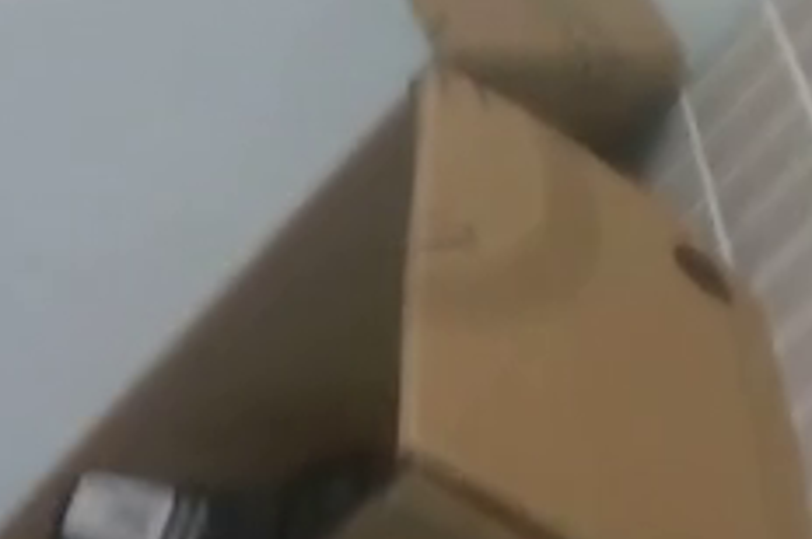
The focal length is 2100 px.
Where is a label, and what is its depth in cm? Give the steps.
Location: (120, 516)
Edge pixels: (69, 504), (168, 526)
Size in pixels = √((168 - 69)² + (526 - 504)²) = 101 px
Physical size ≈ 2.9 cm
Depth = focal length × physical size / size in pixels = 2100 × 2.9 / 101 = 60.3 cm
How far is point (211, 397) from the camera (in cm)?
64.8
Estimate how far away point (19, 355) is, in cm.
85.1
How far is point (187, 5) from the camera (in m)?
0.792
